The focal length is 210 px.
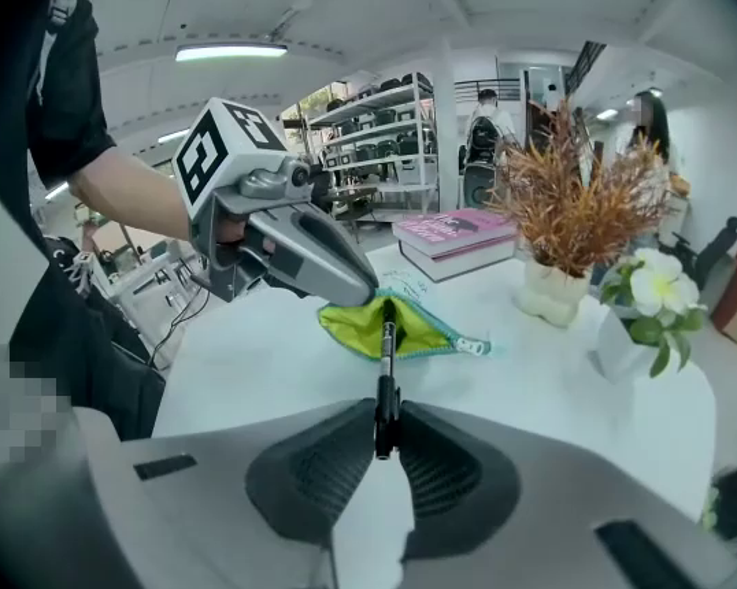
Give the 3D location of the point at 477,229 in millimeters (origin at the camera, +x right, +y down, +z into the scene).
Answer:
(204, -126, 352)

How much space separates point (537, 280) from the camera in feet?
0.738

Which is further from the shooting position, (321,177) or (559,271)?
(321,177)

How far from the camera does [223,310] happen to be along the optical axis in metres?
0.412

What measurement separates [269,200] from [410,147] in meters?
2.825

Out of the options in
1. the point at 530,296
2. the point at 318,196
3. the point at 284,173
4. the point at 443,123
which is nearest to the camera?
the point at 284,173

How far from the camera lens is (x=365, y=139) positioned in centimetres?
275.9

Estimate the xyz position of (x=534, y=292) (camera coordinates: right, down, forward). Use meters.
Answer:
(0.229, -0.005, 0.234)

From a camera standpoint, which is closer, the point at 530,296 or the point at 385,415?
the point at 385,415

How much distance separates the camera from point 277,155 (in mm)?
143

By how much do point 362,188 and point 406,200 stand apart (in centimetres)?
71.1

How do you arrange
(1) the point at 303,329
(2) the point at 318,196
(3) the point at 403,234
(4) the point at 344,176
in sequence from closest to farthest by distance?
(1) the point at 303,329 → (3) the point at 403,234 → (2) the point at 318,196 → (4) the point at 344,176

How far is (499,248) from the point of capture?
0.373 m

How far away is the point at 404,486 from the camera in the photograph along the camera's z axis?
0.128m

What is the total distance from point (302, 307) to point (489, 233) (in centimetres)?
37.8

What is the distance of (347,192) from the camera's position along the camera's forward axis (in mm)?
3047

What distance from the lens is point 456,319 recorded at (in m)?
0.277

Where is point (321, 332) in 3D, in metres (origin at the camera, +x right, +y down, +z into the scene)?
(-0.071, 0.056, 0.303)

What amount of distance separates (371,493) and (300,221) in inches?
9.19

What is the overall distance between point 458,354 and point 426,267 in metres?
0.195

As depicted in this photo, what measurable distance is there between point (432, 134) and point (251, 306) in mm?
3012

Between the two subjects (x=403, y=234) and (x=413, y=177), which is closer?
(x=403, y=234)

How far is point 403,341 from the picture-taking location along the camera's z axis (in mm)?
170
